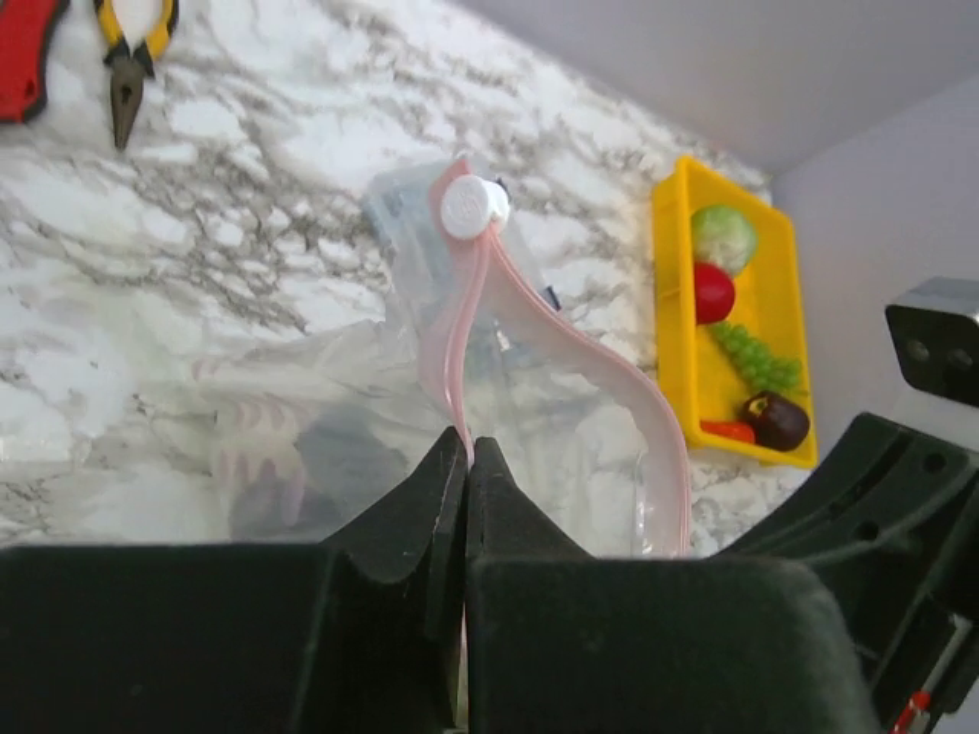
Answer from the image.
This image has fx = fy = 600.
Prompt: The red round fruit less wide than 9 centimetres? (Y/N)
Response: Y

Prompt: Width across the vegetable @ 725,237, please. I need it in cm.
Response: 8.8 centimetres

Prompt: Tell me which of the yellow tray and the vegetable @ 725,237 sits nearer to the lens.
Response: the vegetable

